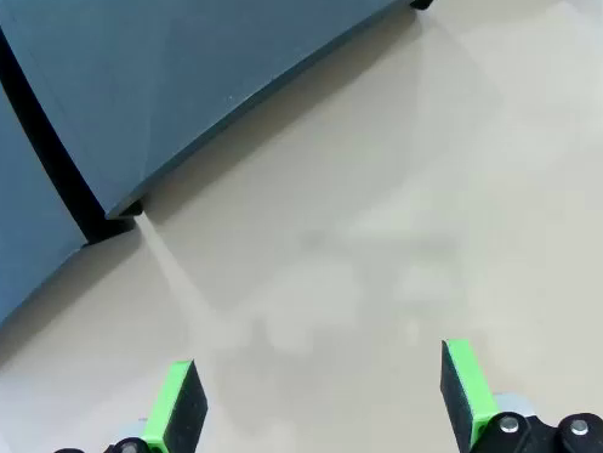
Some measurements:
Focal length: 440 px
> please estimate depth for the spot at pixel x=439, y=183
about 24.1 centimetres
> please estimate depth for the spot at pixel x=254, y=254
about 25.6 centimetres
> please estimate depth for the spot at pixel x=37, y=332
about 28.1 centimetres
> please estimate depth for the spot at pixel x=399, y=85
about 25.2 centimetres
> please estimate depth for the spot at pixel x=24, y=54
about 20.4 centimetres
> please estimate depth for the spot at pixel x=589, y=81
about 22.9 centimetres
